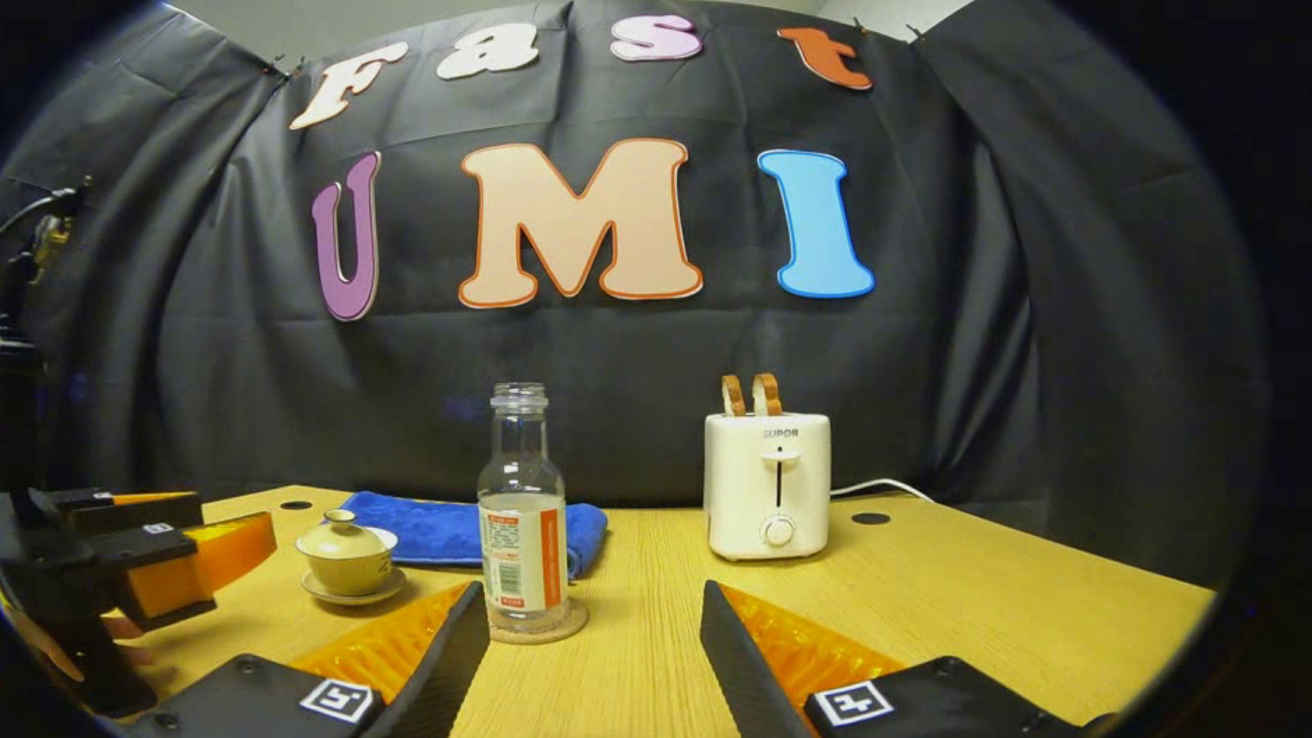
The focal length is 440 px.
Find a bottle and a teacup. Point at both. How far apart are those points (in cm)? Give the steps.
Bottle: at (522, 513), depth: about 29.0 cm
Teacup: at (348, 556), depth: about 29.3 cm
Gap in the image plane: about 16.0 cm
Depth gap = 29.3 - 29.0 = 0.3 cm
Distance = sqrt(gap in the image plane^2 + depth gap^2) = sqrt(16.0^2 + 0.3^2) = 16.0 cm
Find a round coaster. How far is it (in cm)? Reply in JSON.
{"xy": [570, 624], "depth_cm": 31.4}
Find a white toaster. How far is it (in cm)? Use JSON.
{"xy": [768, 483], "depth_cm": 42.3}
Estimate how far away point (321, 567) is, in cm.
28.6
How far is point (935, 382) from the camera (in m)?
0.614
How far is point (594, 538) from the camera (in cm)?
47.4
